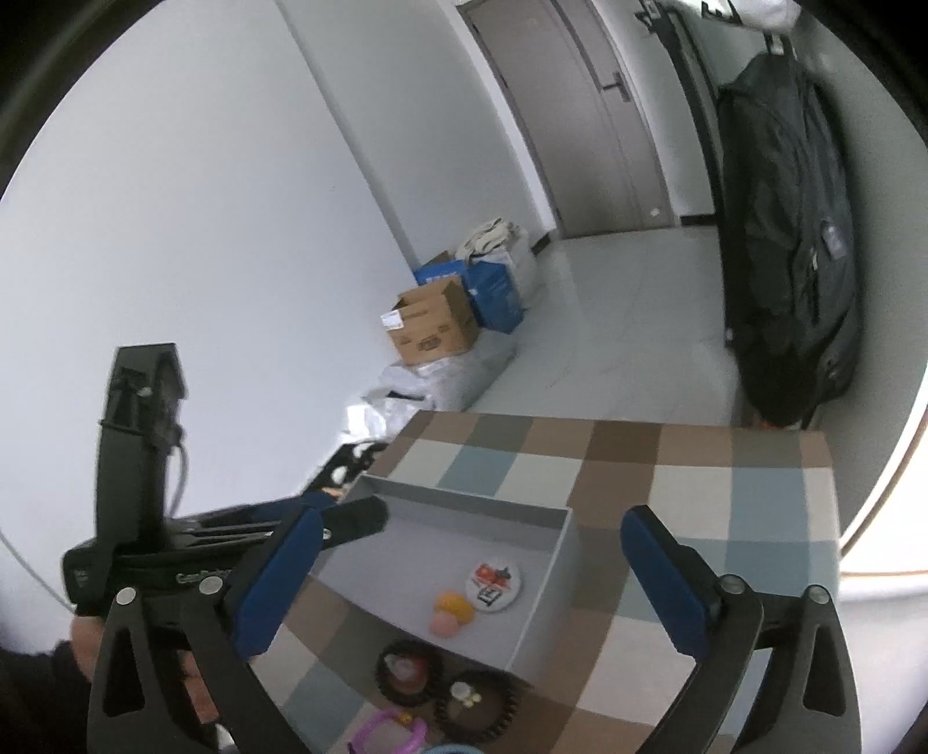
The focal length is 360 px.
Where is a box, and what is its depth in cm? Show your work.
Position in the image: (433, 323)
Edges: (391, 339), (471, 308)
Apparent size = sqrt((471 - 391)^2 + (339 - 308)^2) = 86 px
Physical size: about 29.3 cm
Distance = focal length * physical size / apparent size = 360 * 29.3 / 86 = 122.7 cm
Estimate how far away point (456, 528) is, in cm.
26.7
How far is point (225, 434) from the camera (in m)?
0.835
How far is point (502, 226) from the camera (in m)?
1.315
